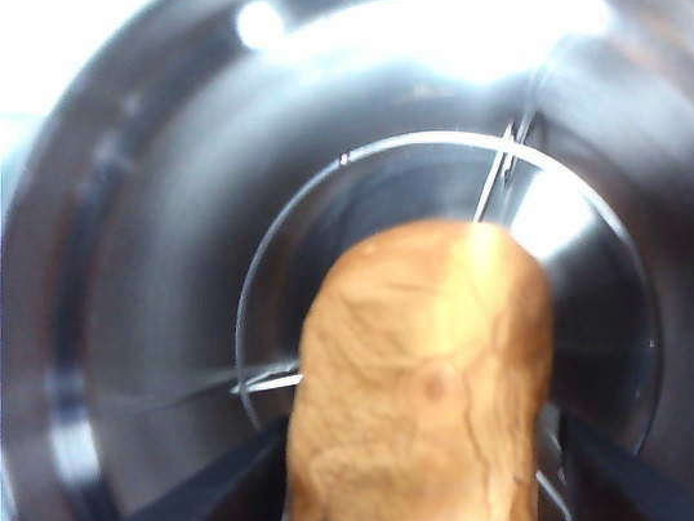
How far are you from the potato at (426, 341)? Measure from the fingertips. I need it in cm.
3.5 cm

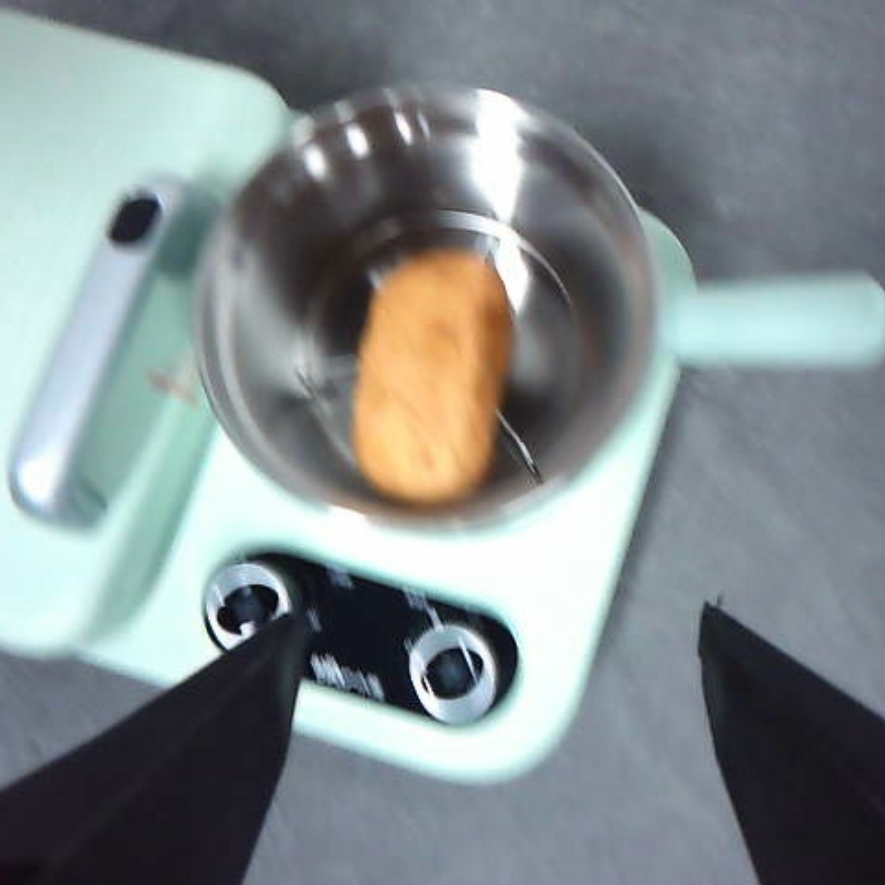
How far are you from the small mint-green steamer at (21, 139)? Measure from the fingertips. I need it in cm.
33.1 cm

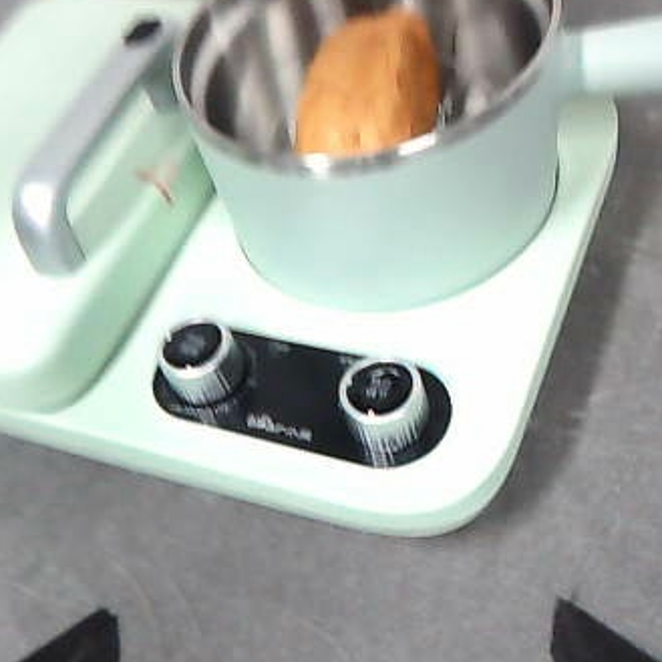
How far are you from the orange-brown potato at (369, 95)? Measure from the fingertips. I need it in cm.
27.4 cm

